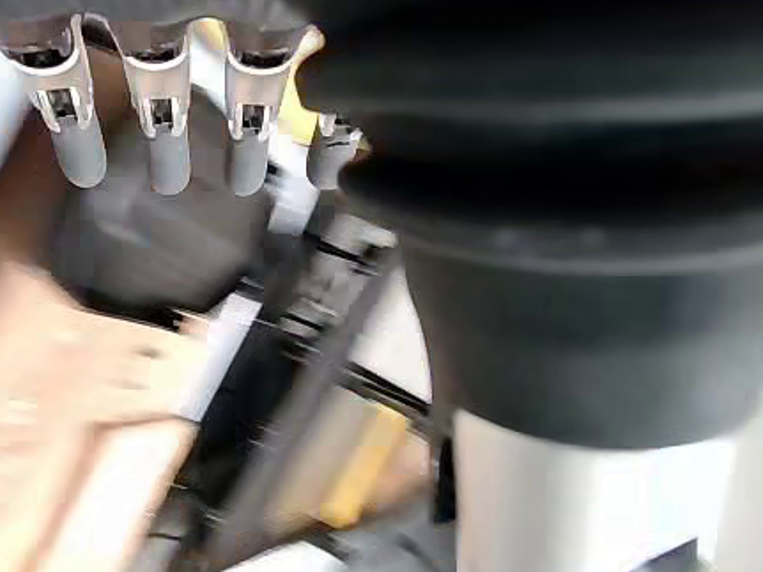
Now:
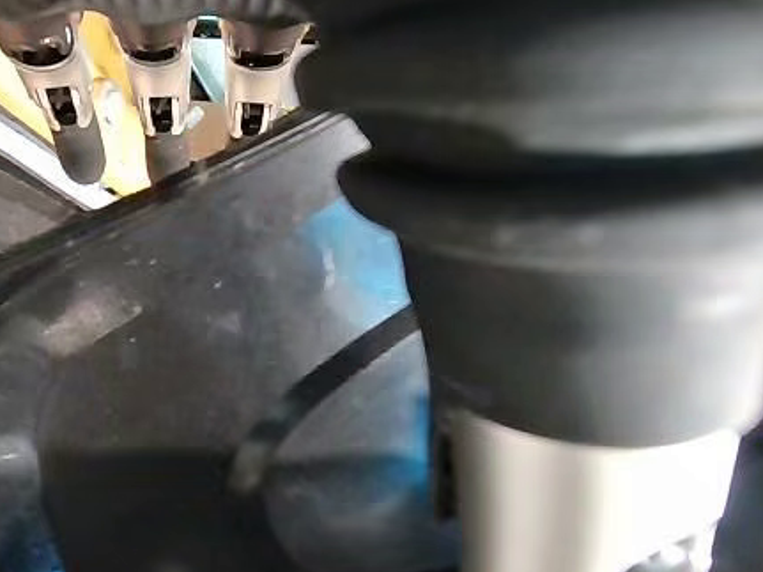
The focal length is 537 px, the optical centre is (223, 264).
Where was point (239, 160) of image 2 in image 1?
moved
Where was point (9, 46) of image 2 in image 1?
on the gripper
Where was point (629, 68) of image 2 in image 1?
moved
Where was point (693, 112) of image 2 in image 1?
moved
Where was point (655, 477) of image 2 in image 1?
on the gripper
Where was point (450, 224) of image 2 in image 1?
on the gripper
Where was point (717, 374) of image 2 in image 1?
on the gripper
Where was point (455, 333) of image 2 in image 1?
on the gripper
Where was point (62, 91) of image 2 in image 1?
on the gripper
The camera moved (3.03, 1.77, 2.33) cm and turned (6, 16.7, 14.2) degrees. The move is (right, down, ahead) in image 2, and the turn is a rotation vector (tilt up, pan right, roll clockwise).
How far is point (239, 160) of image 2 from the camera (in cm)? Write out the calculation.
In image 1: it moved, so can't triangulate
Depth ≈ 14.0 cm
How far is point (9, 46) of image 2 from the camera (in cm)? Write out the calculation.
In image 1: it moves with the camera, so can't triangulate
Depth ≈ 11.5 cm
